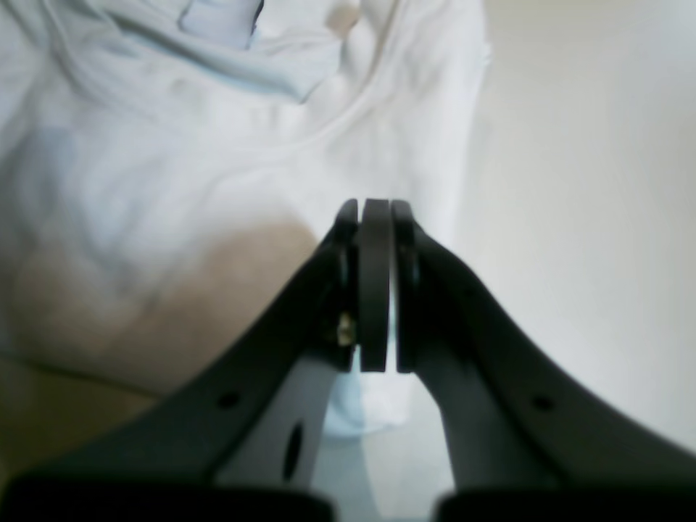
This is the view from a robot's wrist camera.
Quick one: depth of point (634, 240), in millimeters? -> 220 mm.
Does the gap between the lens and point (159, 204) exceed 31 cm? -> No
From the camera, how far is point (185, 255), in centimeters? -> Estimated at 19.2 cm.
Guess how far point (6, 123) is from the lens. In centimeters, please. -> About 20.0 cm from the camera.
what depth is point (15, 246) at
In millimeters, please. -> It's about 185 mm away.
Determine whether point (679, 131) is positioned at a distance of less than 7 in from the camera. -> No
